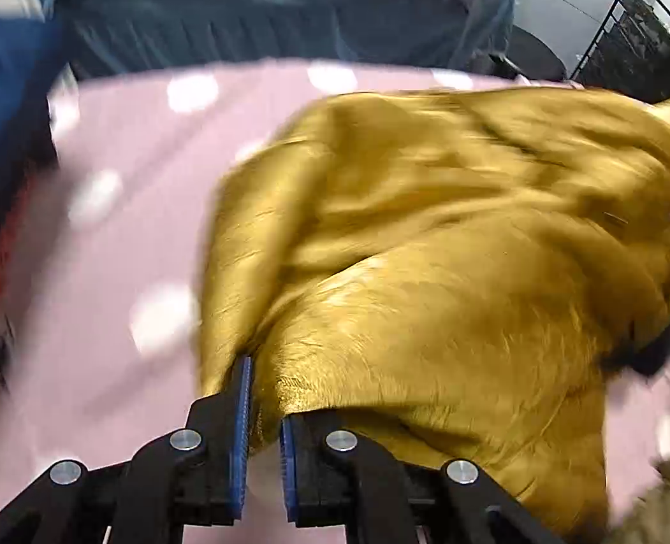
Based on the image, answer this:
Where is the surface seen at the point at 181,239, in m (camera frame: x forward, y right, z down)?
(0.406, -0.168, -0.036)

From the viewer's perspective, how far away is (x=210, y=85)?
1.604 feet

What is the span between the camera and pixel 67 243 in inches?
14.99

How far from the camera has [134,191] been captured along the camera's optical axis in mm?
415

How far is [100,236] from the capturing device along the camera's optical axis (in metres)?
0.391

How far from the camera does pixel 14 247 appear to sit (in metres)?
0.366

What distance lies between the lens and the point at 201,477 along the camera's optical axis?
66mm

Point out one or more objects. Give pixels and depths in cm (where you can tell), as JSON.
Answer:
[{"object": "pink polka-dot bed cover", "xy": [132, 190], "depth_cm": 41.4}, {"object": "shiny gold jacket", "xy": [445, 242]}]

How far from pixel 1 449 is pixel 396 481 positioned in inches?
17.30

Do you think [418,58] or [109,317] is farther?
[418,58]

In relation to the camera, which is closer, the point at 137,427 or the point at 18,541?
the point at 18,541

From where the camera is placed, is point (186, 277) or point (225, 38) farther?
point (225, 38)

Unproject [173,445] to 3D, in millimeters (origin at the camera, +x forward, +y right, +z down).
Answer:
(69, -32, 36)

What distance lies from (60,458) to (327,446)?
1.225 feet

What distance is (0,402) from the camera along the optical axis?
0.292 metres

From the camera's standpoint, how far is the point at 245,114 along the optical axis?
1.540ft

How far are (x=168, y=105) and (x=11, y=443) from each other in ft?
1.553

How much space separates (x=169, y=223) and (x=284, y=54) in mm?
849
